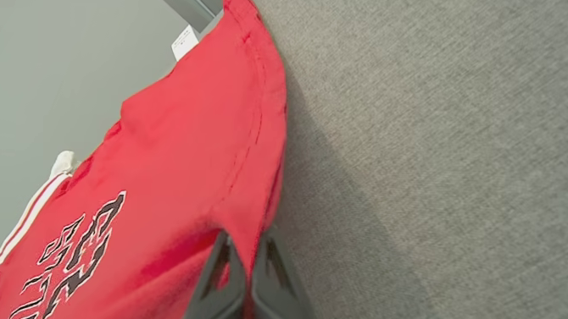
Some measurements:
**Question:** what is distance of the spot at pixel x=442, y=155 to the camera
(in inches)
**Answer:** 6.2 in

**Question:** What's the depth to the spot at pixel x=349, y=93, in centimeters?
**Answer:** 20.4 cm

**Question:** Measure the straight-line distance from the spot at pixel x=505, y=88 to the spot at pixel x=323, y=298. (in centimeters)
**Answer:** 9.9 cm

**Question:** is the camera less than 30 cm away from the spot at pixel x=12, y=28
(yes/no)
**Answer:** no

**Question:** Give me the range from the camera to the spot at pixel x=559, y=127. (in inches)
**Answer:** 5.5 in

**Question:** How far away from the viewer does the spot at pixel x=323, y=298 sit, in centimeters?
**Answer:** 15.8 cm

